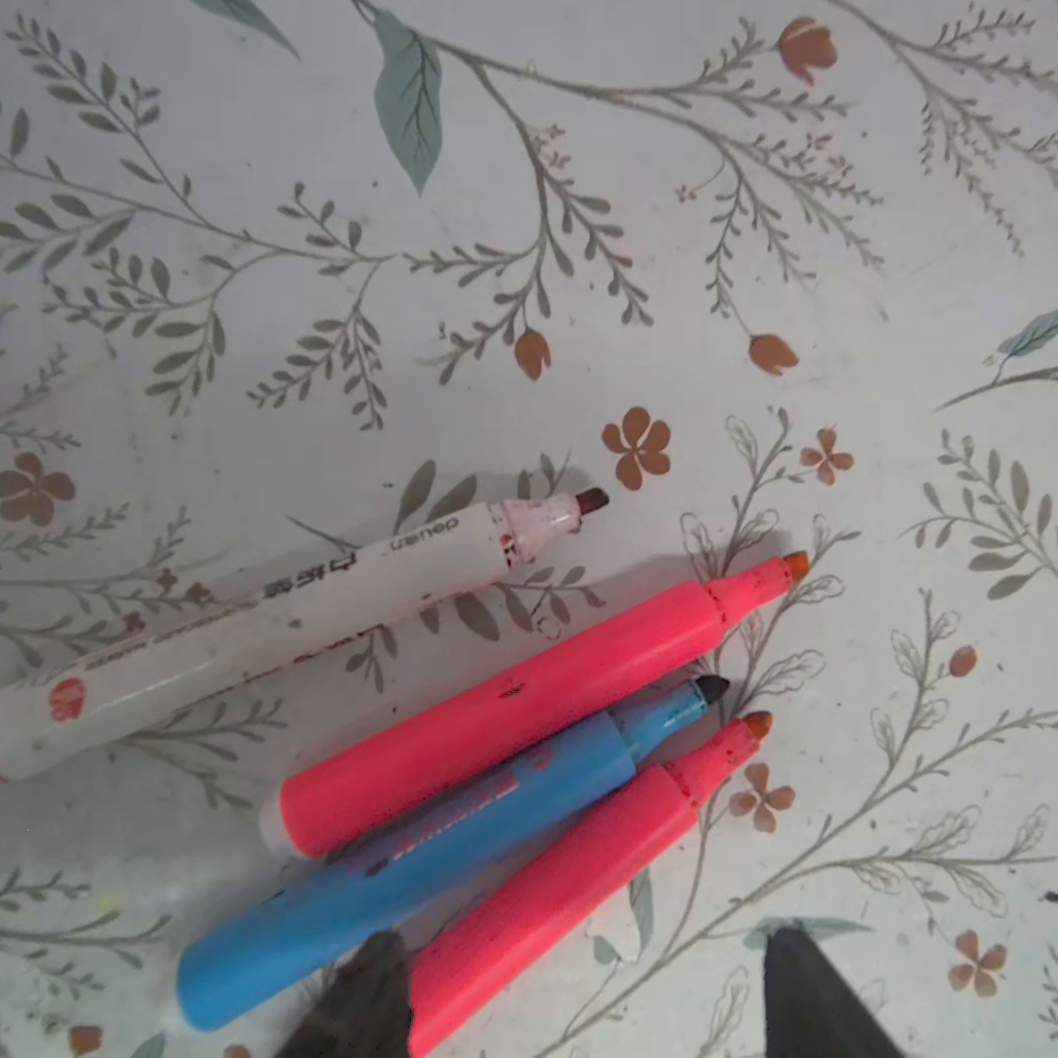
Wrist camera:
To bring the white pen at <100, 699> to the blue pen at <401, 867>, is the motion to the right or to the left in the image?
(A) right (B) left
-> A
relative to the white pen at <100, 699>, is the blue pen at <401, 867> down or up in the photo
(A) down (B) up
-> A
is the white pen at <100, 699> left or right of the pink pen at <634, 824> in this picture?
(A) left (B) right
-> A
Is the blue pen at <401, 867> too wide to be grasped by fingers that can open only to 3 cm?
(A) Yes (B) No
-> B
